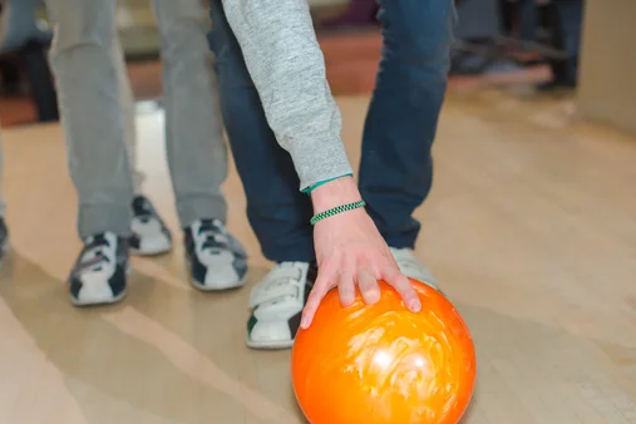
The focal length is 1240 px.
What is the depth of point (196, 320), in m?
1.982
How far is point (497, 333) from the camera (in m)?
1.851
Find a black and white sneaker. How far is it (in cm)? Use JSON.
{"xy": [279, 305], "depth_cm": 183.1}
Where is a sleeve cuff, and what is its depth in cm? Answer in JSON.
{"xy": [319, 161], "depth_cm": 148.1}
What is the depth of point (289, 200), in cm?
181.6
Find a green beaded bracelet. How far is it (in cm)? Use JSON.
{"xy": [336, 211], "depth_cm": 147.8}
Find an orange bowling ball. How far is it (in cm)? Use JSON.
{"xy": [384, 373], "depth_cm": 144.2}
